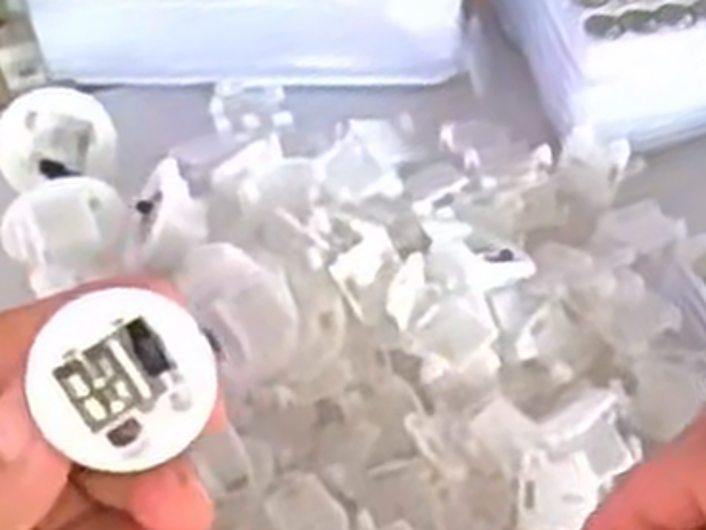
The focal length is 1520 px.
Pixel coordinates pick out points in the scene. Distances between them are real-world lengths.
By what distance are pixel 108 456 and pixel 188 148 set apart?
19.9cm

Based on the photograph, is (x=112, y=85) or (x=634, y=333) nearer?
(x=634, y=333)

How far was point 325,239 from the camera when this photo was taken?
0.423m

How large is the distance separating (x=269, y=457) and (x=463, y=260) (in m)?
0.078

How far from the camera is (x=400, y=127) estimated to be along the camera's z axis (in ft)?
1.565

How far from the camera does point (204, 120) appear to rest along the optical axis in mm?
486

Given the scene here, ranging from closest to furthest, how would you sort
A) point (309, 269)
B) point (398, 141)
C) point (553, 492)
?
1. point (553, 492)
2. point (309, 269)
3. point (398, 141)

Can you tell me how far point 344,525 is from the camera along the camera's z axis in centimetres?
36.7

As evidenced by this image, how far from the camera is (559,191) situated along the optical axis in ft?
1.486

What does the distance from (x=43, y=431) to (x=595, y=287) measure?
18.5 centimetres

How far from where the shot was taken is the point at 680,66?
17.84 inches

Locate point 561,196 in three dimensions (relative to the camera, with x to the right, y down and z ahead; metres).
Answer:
(0.062, -0.020, 0.453)

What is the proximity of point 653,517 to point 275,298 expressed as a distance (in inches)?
5.15

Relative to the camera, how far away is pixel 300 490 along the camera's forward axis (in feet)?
1.210

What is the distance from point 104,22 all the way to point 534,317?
16.9cm

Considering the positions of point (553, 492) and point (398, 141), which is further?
point (398, 141)

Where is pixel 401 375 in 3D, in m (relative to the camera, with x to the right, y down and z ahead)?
(0.013, 0.030, 0.412)

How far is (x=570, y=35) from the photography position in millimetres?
457

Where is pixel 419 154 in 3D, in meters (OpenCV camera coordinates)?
(0.021, -0.034, 0.471)

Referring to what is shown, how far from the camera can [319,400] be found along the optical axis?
1.329ft

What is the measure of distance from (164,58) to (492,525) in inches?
7.85

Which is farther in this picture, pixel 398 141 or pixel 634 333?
pixel 398 141

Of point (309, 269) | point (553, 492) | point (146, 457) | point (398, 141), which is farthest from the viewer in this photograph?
point (398, 141)
